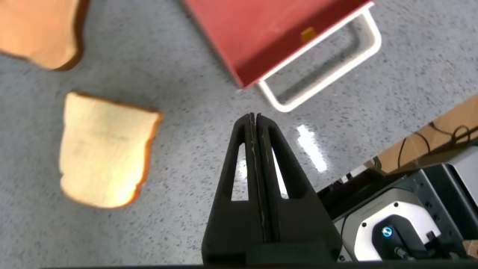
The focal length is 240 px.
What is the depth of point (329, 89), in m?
0.316
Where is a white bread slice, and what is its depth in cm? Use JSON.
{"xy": [110, 128], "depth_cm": 28.4}
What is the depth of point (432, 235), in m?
0.385
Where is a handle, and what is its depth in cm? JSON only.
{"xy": [334, 74], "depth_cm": 28.3}
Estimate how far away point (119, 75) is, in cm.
29.7
